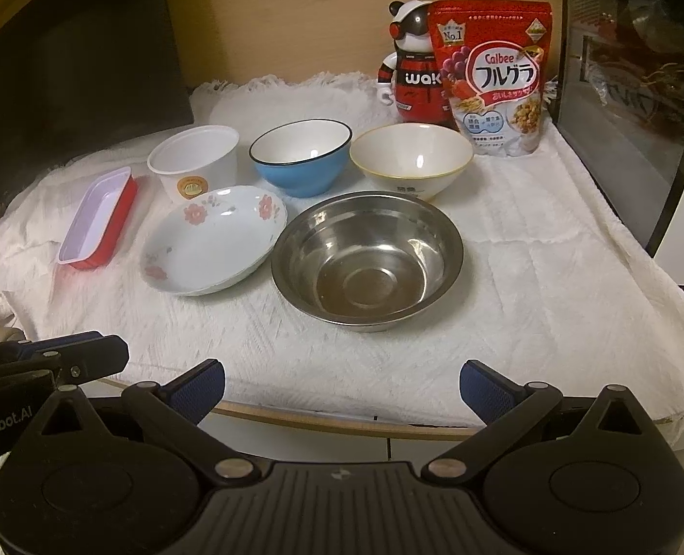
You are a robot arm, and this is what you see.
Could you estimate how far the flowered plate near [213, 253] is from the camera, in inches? Around 16 in.
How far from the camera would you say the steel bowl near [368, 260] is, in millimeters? I'd estimate 379 mm.
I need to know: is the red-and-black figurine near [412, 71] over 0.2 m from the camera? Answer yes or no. Yes.
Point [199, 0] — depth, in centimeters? Estimated at 50 cm.
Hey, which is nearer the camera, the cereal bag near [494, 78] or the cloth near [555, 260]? The cloth is closer to the camera.
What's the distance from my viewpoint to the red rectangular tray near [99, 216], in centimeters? It's roughly 51 cm from the lens.
